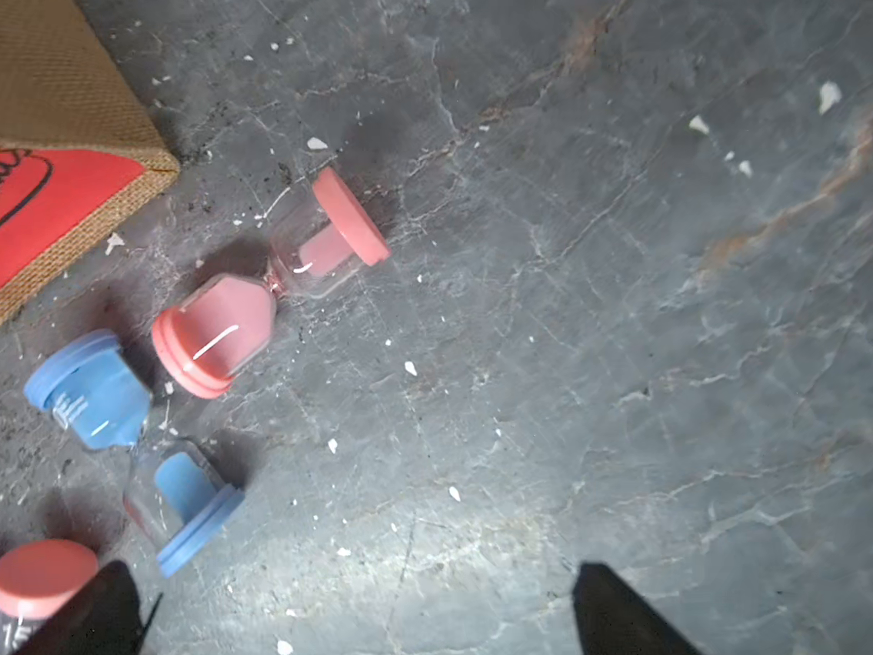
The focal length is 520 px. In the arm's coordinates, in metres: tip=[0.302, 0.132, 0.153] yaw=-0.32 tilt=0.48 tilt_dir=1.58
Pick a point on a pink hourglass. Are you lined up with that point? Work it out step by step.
Pink hourglass: at (198, 339)
Going straight down, the gripper lands at: (422, 404)
Gap right in the image ≈ -0.090 m
Gap up in the image ≈ 0.030 m
Image right, in the arm's axes = (cos(yaw), sin(yaw)) = (cos(-0.32), sin(-0.32)) = (0.949, -0.315)
Image up, in the arm's axes = (-sin(yaw), cos(yaw)) = (0.315, 0.949)
Move = gap right × image right + gap up × image up = -0.090 × (0.949, -0.315) + 0.030 × (0.315, 0.949) = (-0.076, 0.057) m
New position = tip + move = (0.302, 0.132) + (-0.076, 0.057) = (0.226, 0.189) m
Length of the move = √((-0.076)² + 0.057²) = 0.095 m
Lined up (within 0.02 m)? 0.095 ≥ 0.02, so no
